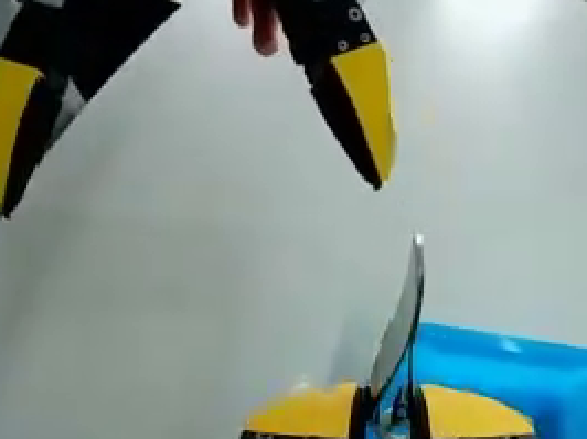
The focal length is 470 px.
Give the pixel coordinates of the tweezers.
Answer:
(404, 309)

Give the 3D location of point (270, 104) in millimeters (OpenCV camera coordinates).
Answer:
(-20, -92, 370)

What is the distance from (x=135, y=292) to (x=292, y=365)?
101 mm

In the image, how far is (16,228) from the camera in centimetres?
28.9

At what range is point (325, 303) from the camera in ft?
0.87

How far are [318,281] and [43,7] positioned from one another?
0.20 meters

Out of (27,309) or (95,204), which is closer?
(27,309)

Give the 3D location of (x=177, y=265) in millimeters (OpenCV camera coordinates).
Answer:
(-71, 29, 278)

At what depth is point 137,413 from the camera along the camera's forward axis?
0.730 ft

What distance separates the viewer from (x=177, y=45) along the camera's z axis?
16.68 inches

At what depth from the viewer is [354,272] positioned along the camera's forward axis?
278 mm

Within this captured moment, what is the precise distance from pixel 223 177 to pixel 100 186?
0.09 m

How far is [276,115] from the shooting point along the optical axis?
0.36 meters

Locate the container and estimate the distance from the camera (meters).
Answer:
[559, 400], 0.211 meters

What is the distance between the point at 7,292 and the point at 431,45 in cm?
43.6

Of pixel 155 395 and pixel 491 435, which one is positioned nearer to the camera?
pixel 491 435

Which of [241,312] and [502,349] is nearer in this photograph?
[502,349]

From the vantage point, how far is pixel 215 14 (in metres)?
0.46

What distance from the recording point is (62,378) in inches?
9.09
